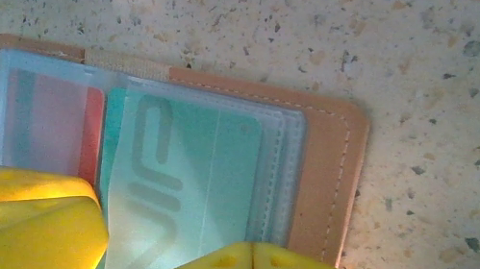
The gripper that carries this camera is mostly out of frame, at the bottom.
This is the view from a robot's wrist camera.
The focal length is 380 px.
(1) Is my end effector aligned on the red card located at x=55, y=123 inside 2 inches?
Solution: No.
(2) I need to line up with the teal card located at x=199, y=177. How far sideways? Use inches.
Solution: 0.6 inches left.
(3) If we only count the gripper's forward direction, how far is the red card located at x=55, y=123 from the fingertips? Use inches.
Solution: Approximately 2.2 inches.
